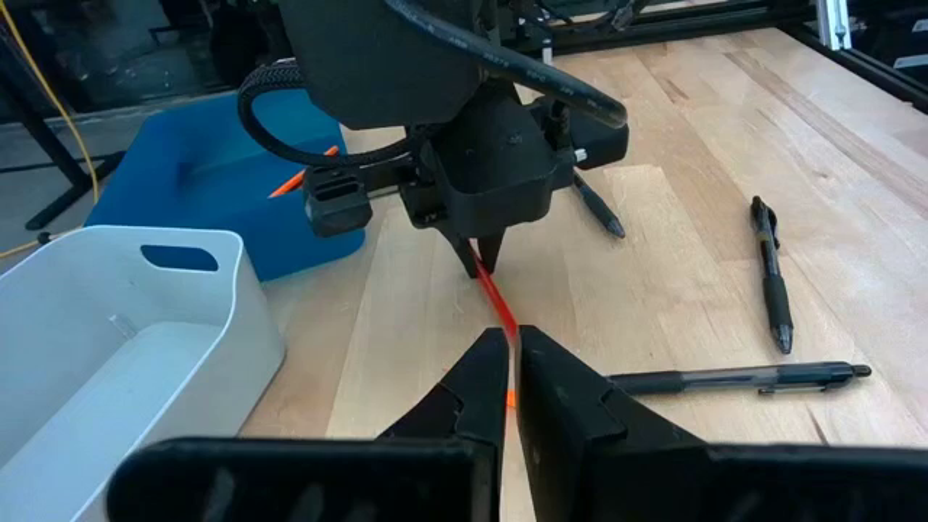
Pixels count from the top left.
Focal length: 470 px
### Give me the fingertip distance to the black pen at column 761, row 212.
0.290 m

